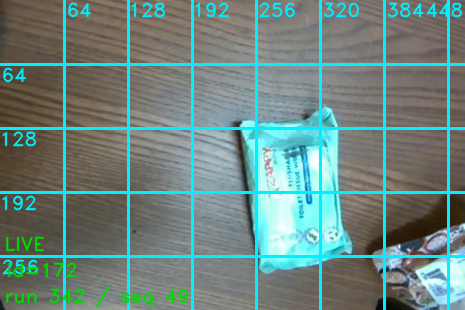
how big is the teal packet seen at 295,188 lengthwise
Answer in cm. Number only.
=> 12.1
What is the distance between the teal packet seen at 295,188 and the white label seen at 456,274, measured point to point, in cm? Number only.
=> 15.0
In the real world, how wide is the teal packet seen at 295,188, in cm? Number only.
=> 7.2
